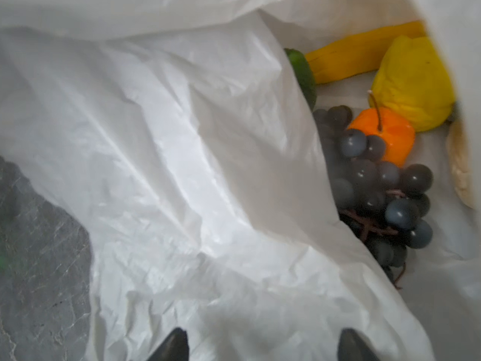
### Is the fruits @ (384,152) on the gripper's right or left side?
Right

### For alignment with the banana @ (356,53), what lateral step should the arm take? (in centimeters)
Right: 9 centimeters

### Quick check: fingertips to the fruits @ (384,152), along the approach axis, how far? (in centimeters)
Around 11 centimeters

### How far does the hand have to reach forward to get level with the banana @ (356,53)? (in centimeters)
Around 20 centimeters

